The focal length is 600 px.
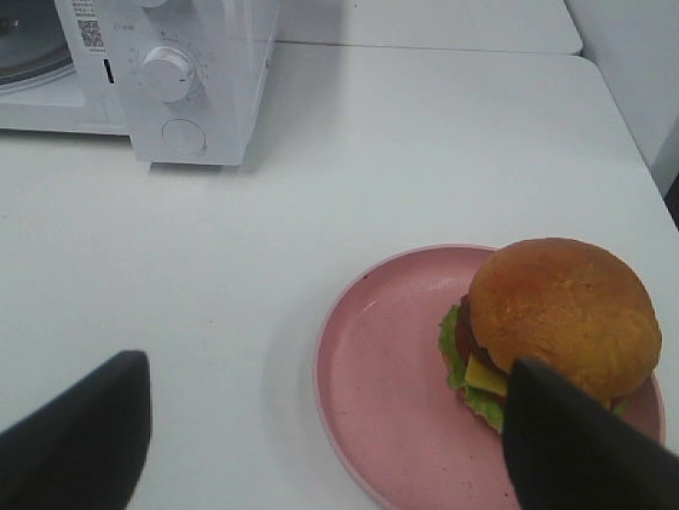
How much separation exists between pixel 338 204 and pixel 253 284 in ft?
0.341

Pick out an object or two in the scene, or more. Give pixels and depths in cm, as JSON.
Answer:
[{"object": "burger", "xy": [558, 316], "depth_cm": 31.0}, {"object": "pink plate", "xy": [383, 384], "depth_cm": 37.9}]

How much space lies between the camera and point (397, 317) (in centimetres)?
41.1

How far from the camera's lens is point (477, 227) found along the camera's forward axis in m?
0.478

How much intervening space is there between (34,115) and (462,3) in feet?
1.613

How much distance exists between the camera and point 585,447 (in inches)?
3.65

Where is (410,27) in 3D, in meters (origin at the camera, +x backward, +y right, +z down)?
(-0.682, 0.081, -0.257)

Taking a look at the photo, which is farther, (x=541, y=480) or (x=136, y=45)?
(x=136, y=45)

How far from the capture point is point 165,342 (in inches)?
15.85

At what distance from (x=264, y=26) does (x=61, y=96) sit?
192mm

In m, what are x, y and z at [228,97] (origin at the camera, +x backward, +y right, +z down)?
(-0.455, -0.084, -0.119)

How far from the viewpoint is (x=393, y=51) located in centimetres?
64.9

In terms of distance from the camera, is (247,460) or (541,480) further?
(247,460)

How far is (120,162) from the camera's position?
0.519 meters

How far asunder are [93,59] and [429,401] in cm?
33.0

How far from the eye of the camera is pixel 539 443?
0.353 feet

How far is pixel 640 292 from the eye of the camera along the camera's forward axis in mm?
316

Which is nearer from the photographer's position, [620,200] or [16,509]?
[16,509]
